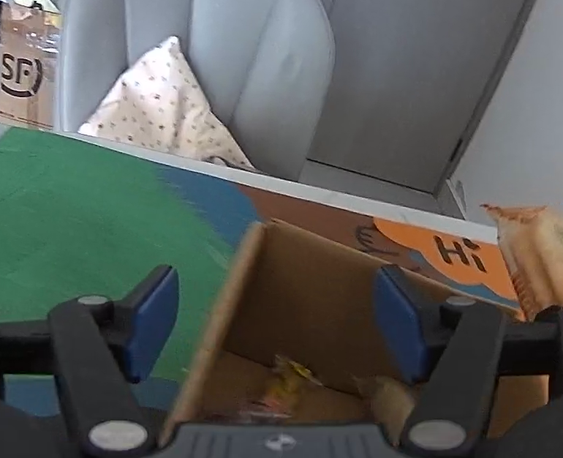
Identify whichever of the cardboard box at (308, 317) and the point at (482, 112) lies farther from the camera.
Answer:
point at (482, 112)
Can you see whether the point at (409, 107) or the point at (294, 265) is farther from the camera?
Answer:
point at (409, 107)
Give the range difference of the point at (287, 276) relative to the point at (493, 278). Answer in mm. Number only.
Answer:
-215
